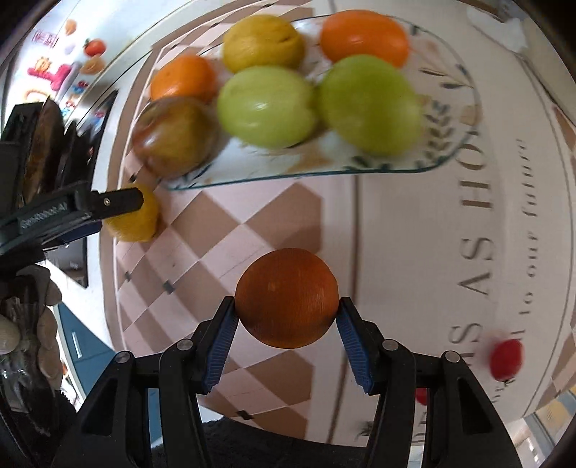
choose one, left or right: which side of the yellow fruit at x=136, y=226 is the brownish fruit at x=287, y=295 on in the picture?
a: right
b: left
a
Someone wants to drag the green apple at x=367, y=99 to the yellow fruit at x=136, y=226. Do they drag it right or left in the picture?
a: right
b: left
b
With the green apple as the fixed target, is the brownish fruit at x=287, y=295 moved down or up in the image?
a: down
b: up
b
